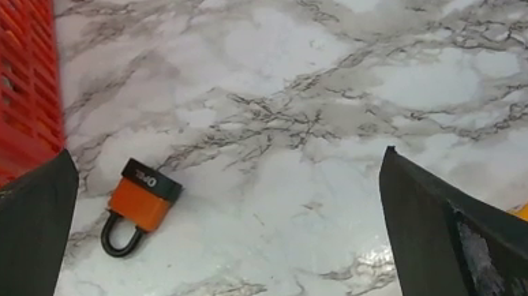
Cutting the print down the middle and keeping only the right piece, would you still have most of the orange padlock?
no

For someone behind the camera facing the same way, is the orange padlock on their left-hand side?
yes

